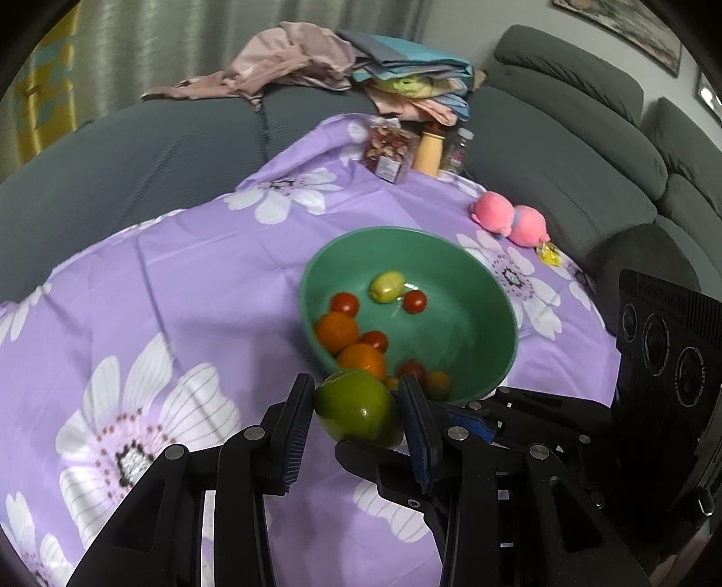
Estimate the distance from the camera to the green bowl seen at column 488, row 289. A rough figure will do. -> About 11 inches
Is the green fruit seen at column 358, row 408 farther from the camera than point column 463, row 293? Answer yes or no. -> No
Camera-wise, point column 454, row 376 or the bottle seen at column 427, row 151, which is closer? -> Point column 454, row 376
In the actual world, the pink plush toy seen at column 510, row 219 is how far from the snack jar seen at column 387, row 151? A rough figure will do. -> About 11 inches
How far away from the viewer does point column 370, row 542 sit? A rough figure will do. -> About 6 inches
